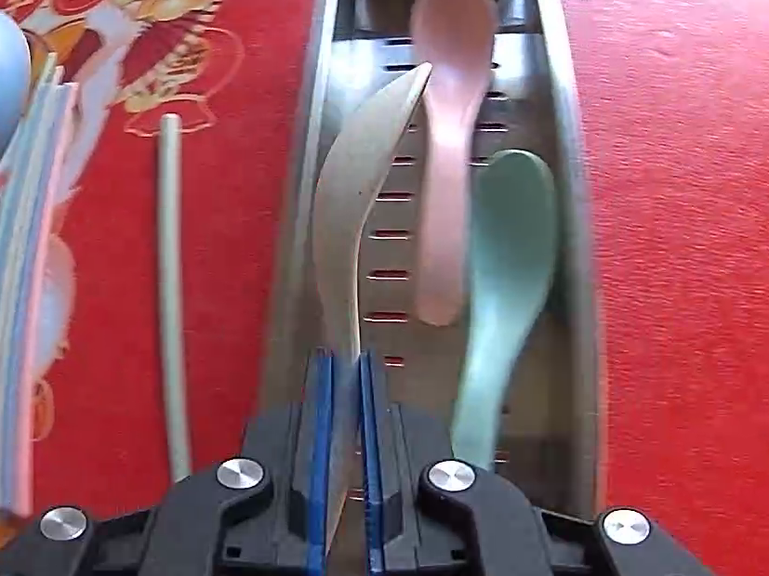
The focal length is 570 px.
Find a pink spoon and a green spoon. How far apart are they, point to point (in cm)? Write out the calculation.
Pink spoon: at (451, 24), depth ~ 23.6 cm
Green spoon: at (513, 200), depth ~ 19.1 cm
Difference across the image ~ 7.9 cm
Depth difference = 23.6 - 19.1 = 4.5 cm
Straight-line distance = sqrt(difference across the image**2 + depth difference**2) = sqrt(7.9**2 + 4.5**2) = 9.1 cm
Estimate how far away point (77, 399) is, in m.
0.217
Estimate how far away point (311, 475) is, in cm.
8.1
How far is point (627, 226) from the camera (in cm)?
20.1
